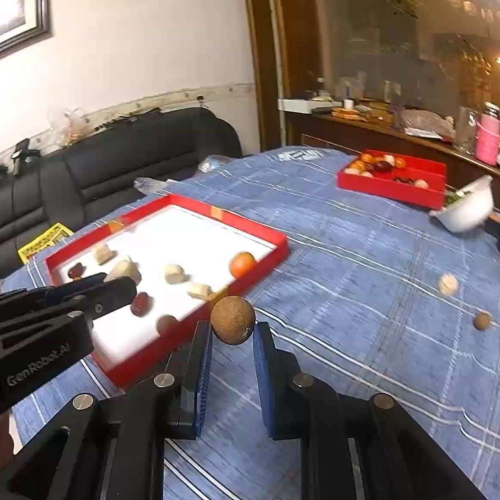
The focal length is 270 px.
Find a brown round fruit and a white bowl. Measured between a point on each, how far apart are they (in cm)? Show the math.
Brown round fruit: pixel (233, 319), depth ≈ 11.4 cm
White bowl: pixel (454, 215), depth ≈ 30.4 cm
Offset in the image plane ≈ 36.8 cm
Depth offset = 30.4 - 11.4 = 19.0 cm
Total distance = √(offset in the image plane² + depth offset²) = √(36.8² + 19.0²) = 41.4 cm
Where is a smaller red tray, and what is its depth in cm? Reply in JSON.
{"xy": [420, 169], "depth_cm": 51.8}
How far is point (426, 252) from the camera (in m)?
0.314
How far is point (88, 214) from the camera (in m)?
1.070
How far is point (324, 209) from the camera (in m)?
0.427
